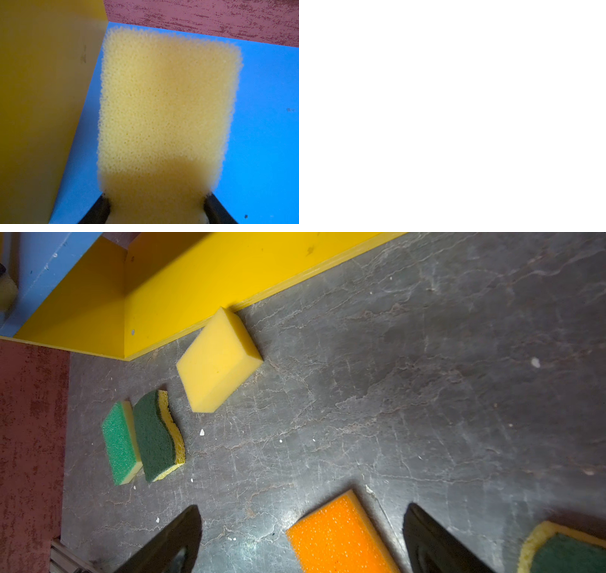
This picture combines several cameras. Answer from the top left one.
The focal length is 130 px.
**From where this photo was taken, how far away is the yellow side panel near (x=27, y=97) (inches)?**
It's 2.8 in away.

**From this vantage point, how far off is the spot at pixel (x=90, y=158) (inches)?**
Roughly 4.3 in.

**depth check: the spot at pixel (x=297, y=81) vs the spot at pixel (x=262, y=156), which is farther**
The spot at pixel (x=297, y=81), I'd say.

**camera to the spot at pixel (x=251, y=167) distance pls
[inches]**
Close to 4.3 in.

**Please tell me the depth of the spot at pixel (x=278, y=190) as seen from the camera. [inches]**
It's about 4.1 in away.

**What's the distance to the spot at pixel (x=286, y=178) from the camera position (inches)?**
The depth is 4.2 in.

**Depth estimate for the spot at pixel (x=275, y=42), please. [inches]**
Around 12.4 in.

